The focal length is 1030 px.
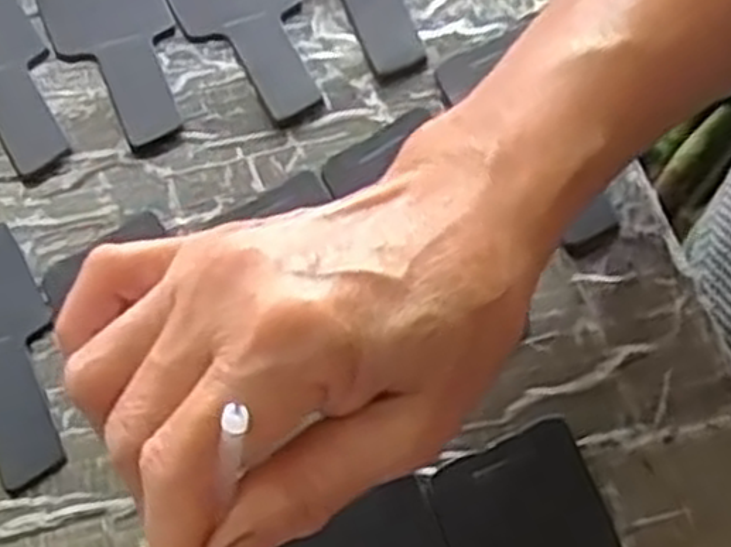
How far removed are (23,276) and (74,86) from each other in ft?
0.264

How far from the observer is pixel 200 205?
14.00 inches

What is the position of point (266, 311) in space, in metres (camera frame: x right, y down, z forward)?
(-0.021, 0.008, 0.215)

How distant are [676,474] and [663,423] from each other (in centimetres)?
1.6

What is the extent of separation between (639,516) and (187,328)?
0.520 feet

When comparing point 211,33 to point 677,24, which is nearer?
point 677,24

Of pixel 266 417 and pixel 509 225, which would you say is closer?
pixel 266 417

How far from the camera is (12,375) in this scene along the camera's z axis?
0.319 meters

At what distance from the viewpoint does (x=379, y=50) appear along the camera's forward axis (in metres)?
0.396

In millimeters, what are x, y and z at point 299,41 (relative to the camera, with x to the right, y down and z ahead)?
(-26, -87, 394)

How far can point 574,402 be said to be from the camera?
0.330m

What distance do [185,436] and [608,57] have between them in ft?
0.481

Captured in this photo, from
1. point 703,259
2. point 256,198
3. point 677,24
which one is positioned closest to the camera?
point 677,24

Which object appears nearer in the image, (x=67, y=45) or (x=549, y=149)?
(x=549, y=149)

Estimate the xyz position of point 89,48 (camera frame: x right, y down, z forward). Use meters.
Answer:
(-0.104, -0.085, 0.383)

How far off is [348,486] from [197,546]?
37 mm

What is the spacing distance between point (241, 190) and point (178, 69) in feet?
0.197

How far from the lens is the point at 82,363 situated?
24.0cm

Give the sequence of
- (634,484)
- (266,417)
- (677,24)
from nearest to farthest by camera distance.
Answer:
(266,417)
(677,24)
(634,484)

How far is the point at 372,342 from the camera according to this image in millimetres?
223

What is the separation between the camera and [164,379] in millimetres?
228

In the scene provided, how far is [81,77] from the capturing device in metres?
0.377

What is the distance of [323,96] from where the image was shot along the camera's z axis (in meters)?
0.383
